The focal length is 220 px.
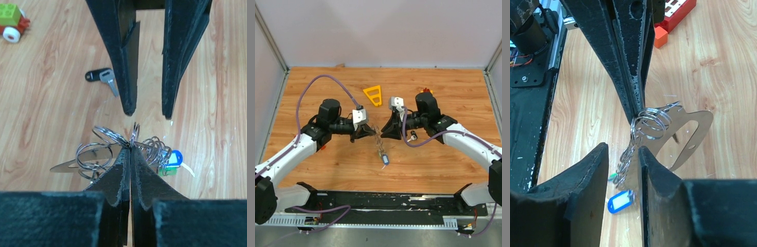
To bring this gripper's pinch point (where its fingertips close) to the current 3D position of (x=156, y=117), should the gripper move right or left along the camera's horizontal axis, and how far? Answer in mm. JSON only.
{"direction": "right", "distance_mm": 48}

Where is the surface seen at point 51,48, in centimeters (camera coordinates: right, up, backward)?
(-13.4, 14.1, -42.2)

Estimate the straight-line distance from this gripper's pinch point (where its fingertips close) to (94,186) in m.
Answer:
0.067

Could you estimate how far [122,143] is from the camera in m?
0.133

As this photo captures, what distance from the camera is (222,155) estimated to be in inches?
12.71

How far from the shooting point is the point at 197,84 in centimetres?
37.1

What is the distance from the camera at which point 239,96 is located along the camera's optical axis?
1.174 ft

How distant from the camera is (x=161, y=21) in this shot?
430 millimetres

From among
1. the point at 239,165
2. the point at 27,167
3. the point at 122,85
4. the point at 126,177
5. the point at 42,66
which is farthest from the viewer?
the point at 42,66

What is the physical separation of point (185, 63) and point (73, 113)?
25.7 centimetres

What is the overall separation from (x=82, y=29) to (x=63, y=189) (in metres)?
0.299

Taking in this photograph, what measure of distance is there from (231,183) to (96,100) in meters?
0.243

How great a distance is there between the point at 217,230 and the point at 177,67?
10.2 cm

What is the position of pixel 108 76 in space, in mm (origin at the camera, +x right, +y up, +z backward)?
(-26, 79, -381)

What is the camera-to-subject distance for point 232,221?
0.103 feet

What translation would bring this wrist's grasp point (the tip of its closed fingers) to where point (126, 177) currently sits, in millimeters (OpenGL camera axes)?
(-4, -4, 54)

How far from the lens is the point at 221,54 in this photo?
391 millimetres

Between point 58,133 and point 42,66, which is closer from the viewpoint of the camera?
point 58,133

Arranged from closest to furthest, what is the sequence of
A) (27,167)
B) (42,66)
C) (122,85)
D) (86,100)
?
1. (122,85)
2. (27,167)
3. (86,100)
4. (42,66)

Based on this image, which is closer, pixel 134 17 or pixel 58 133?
pixel 134 17

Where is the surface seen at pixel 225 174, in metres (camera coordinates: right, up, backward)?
(0.146, -0.073, -0.312)

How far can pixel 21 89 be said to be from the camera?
0.391 metres

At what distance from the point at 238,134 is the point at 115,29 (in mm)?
291

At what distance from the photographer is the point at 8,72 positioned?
1.335ft

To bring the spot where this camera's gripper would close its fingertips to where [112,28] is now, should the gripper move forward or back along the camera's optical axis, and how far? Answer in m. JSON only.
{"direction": "back", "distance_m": 0.035}

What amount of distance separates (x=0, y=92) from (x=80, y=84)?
14.0 centimetres

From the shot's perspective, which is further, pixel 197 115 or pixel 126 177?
pixel 197 115
